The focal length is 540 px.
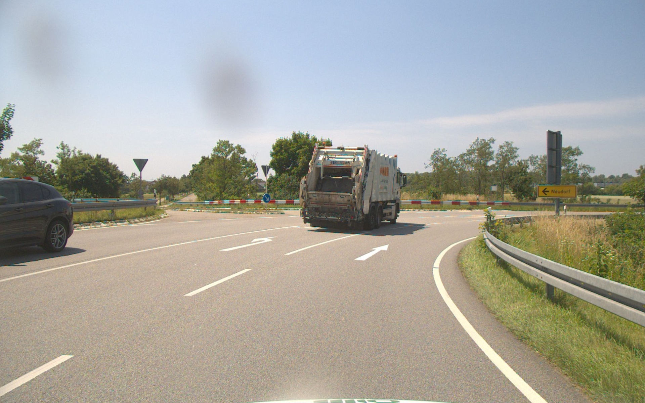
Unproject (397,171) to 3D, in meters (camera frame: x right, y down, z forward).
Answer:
(3.85, -1.40, 29.74)

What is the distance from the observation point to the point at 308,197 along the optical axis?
22.7 meters

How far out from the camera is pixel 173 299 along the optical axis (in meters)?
7.80

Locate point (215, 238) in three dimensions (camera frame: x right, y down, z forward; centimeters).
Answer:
(-362, 125, 1752)

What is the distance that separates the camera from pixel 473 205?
5113 cm

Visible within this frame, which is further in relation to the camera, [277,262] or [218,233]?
[218,233]

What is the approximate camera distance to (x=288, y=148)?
218 ft

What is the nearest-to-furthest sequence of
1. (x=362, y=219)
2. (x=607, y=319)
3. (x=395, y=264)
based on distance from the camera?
(x=607, y=319)
(x=395, y=264)
(x=362, y=219)

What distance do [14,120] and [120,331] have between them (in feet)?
84.3

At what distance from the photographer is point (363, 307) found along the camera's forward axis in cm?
767

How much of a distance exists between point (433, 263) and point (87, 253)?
324 inches

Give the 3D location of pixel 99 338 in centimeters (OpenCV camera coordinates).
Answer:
(-241, 141, 573)

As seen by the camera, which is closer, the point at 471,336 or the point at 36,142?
the point at 471,336

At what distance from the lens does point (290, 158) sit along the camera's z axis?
70.7 meters

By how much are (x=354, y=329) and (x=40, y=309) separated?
410 centimetres

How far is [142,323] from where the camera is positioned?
6.36 m

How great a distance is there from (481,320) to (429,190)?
4835 cm

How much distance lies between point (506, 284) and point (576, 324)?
9.42 feet

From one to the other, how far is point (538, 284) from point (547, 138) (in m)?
13.8

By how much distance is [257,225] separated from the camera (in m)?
23.8

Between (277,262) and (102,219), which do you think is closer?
(277,262)

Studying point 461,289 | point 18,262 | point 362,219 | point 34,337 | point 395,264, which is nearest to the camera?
point 34,337

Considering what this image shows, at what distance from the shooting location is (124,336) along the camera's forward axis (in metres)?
5.79
